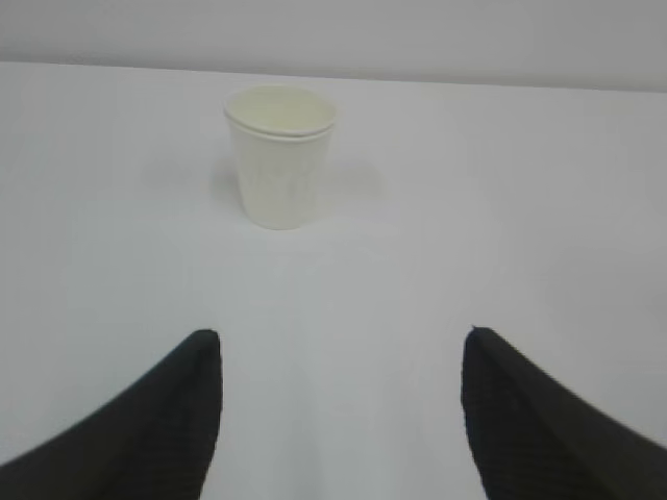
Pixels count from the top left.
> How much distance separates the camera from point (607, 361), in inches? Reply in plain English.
The range from the camera to point (607, 361) is 12.5 in.
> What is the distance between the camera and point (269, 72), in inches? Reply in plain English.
Measured from the camera, point (269, 72) is 24.0 in away.
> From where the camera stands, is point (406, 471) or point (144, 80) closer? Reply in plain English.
Between point (406, 471) and point (144, 80), the one closer to the camera is point (406, 471).
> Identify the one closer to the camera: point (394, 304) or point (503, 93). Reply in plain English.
From the camera's viewpoint, the closer of point (394, 304) and point (503, 93) is point (394, 304).
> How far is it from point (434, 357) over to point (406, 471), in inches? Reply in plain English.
The distance from point (434, 357) to point (406, 471) is 2.9 in.
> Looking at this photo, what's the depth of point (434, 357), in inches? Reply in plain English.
The distance from the camera to point (434, 357) is 12.1 in.
